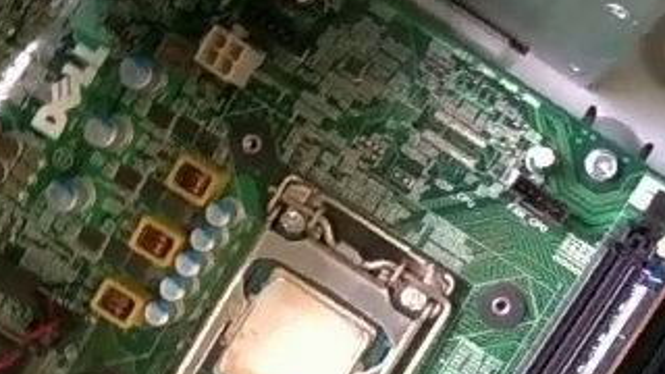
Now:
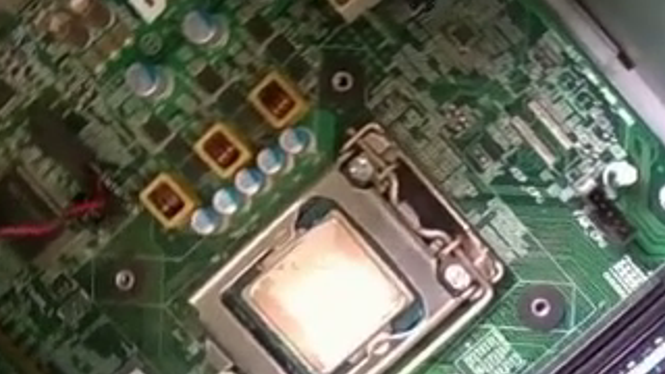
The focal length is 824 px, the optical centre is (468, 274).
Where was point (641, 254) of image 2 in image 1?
[583, 228]
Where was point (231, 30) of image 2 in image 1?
[134, 124]
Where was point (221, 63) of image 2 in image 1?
[133, 158]
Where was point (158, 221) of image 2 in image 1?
[115, 324]
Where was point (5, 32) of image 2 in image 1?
out of view
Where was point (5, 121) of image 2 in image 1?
out of view
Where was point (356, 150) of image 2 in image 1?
[282, 206]
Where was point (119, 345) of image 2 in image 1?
out of view
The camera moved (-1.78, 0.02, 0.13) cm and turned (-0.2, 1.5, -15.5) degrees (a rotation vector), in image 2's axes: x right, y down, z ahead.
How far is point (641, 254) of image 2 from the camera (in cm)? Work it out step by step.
Match in image 1: (583, 228)
Lens distortion: small
Corrected for the turn = (583, 228) rotated by (0.2, -1.5, 15.5) degrees = (570, 255)
Parallax in x = 570 - 641 = -71 px
Pixels from centre = 570 - 468 = 102 px
Depth = (focal length × move right - pixels from centre × move ahead) / parallax = (824 × (-1.78) - 102 × 0.13) / (-71) = (-1466.72 - 13.26) / (-71) = -1479.98 / (-71) = 20.8 cm
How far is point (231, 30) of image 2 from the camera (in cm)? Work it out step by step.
Match in image 1: (134, 124)
Lens distortion: small
Corrected for the turn = (134, 124) rotated by (0.2, -1.5, 15.5) degrees = (162, 32)
Parallax in x = 162 - 231 = -69 px
Pixels from centre = 162 - 468 = -306 px
Depth = (focal length × move right - pixels from centre × move ahead) / parallax = (824 × (-1.78) - (-306) × 0.13) / (-69) = (-1466.72 - (-39.78)) / (-69) = -1426.94 / (-69) = 20.7 cm
